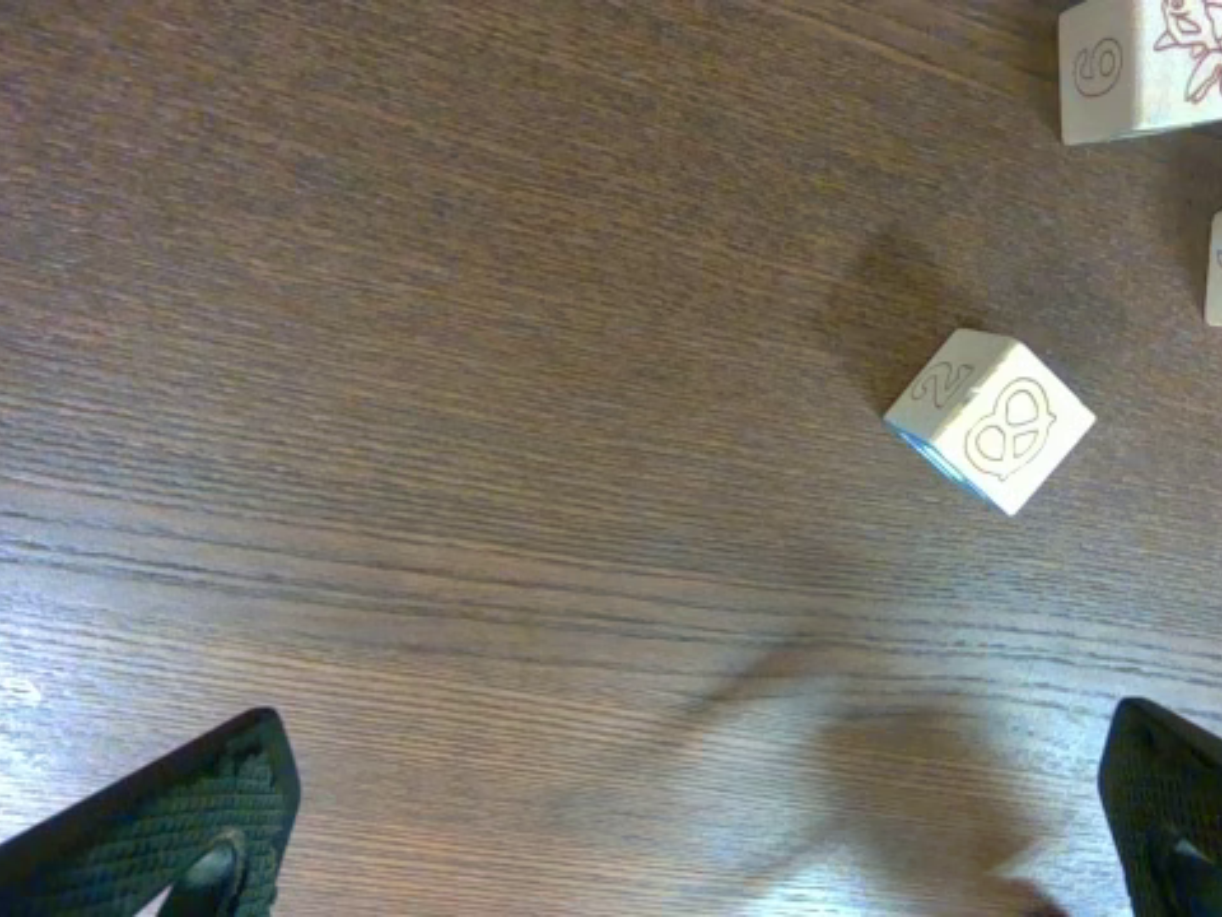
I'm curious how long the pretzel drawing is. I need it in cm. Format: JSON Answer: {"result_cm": 2.3}
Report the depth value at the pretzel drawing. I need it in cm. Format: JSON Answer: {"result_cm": 18.8}
